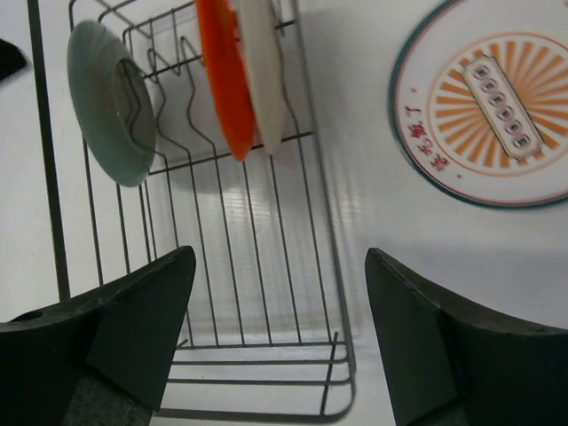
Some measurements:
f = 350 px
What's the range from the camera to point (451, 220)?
Roughly 29.6 centimetres
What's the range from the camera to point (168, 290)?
Roughly 11.9 centimetres
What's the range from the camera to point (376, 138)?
Roughly 31.7 centimetres
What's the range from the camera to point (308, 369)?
Roughly 33.9 centimetres
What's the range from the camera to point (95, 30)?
Roughly 28.2 centimetres
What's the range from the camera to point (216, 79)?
Roughly 23.5 centimetres
